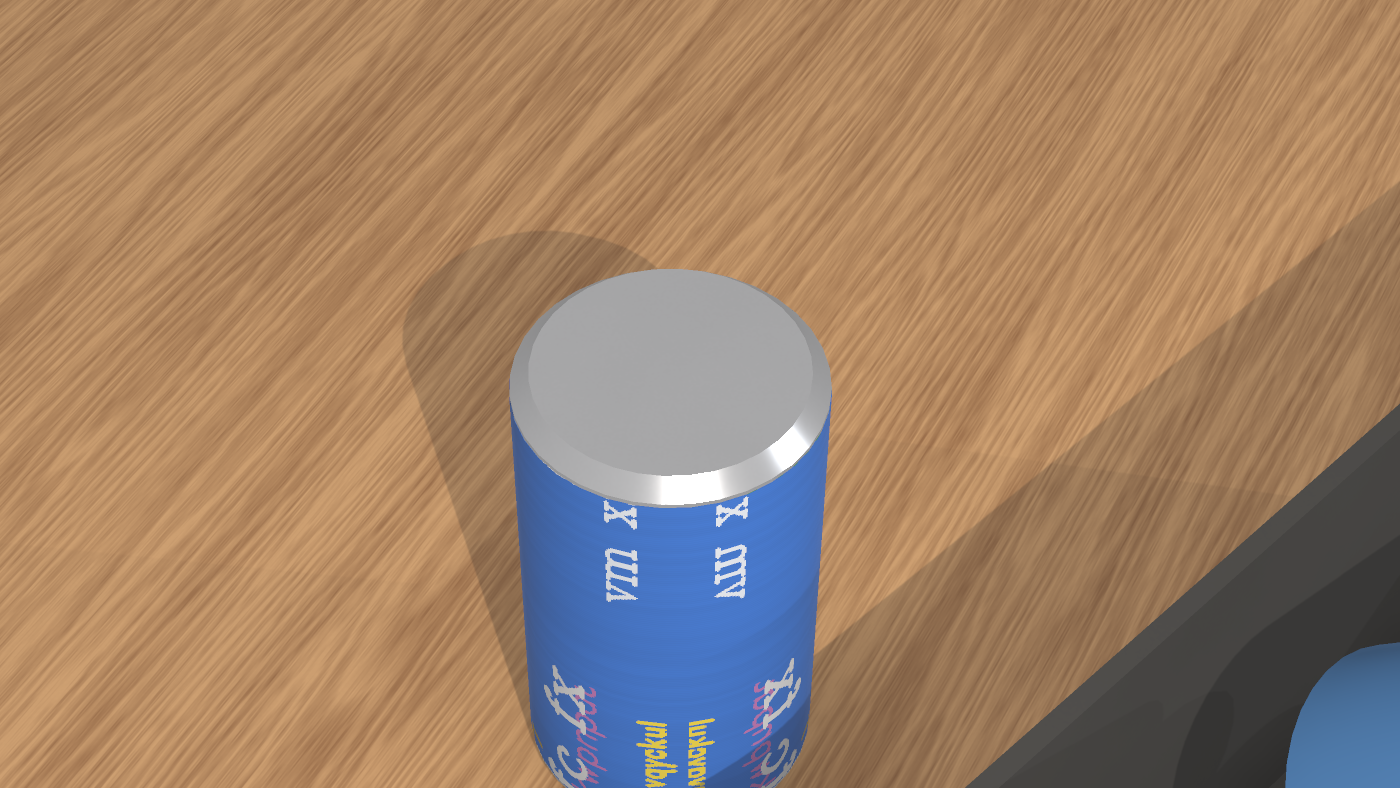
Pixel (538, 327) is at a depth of 0.527 m.
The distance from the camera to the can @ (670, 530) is 0.504 m.
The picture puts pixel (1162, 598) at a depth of 0.633 m.
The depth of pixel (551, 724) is 0.575 m.
